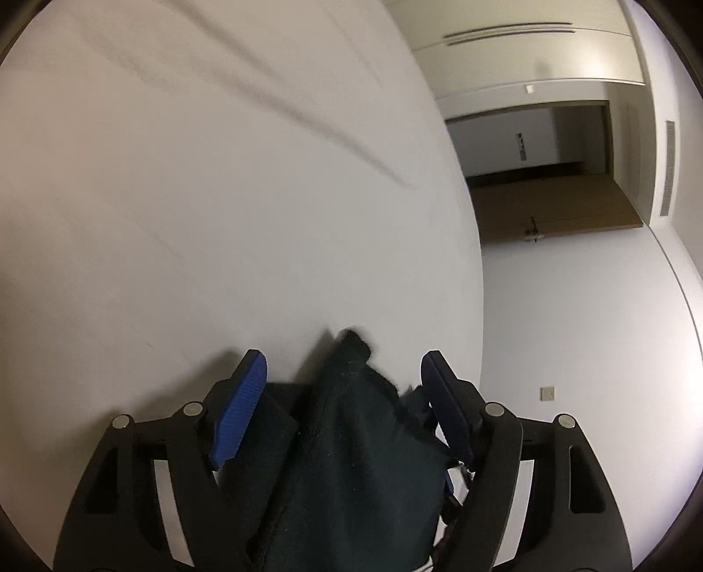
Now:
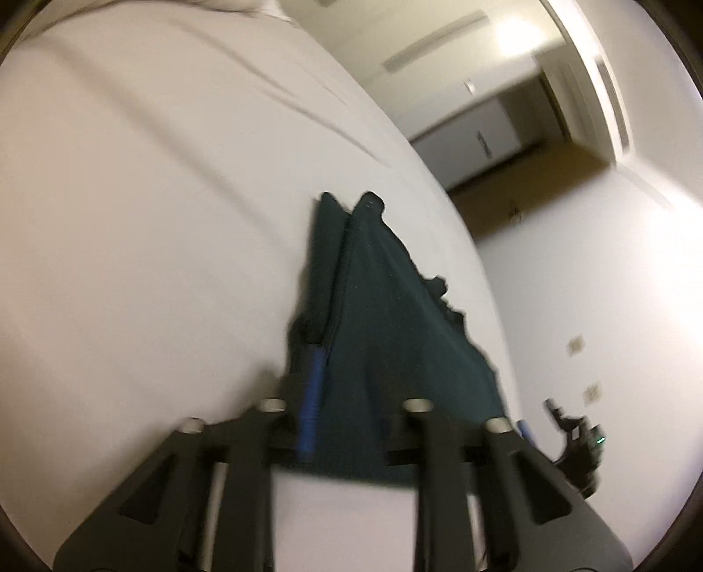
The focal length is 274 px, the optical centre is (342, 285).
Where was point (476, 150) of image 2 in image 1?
[512, 148]
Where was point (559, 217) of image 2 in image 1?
[575, 251]
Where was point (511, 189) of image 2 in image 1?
[536, 203]
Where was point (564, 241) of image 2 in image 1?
[572, 279]
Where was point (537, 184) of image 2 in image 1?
[564, 209]
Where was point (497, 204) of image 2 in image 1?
[517, 213]
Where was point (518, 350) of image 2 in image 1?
[490, 374]
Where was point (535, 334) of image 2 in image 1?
[512, 363]
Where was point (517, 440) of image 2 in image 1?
on the gripper
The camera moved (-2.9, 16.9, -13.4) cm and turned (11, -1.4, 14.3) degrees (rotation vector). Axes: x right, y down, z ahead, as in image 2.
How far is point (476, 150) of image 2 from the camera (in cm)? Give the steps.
Same point in image 1: (512, 148)
Lens distortion: too large to triangulate
Estimated depth ≈ 304.1 cm
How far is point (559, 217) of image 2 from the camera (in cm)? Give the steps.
Same point in image 1: (575, 251)
Lens distortion: too large to triangulate
Estimated depth ≈ 188.8 cm
